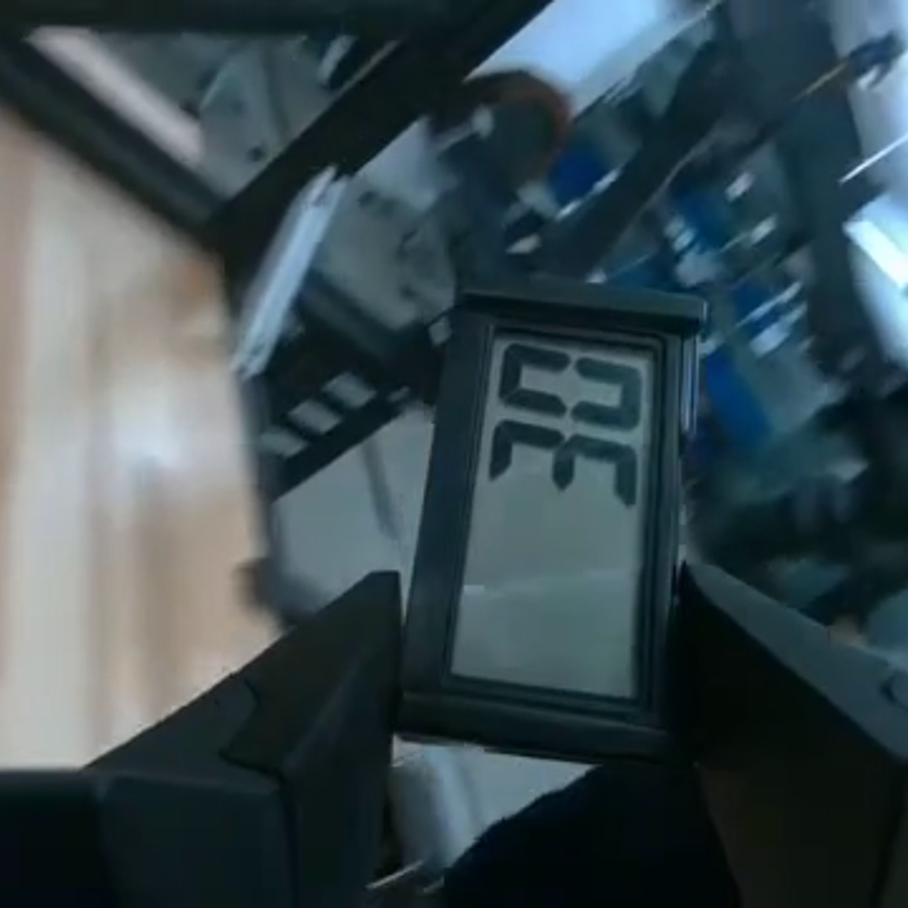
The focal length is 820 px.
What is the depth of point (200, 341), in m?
0.538
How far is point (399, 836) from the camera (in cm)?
34.3
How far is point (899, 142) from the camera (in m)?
4.458
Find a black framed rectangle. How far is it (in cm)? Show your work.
Location: (546, 558)
Opposite edges: (532, 752), (568, 284)
Apparent span = sqrt((568 - 532)**2 + (752 - 284)**2) = 469 px
Physical span ~ 6.1 cm
Depth = focal length * physical span / apparent span = 820 * 6.1 / 469 = 10.7 cm
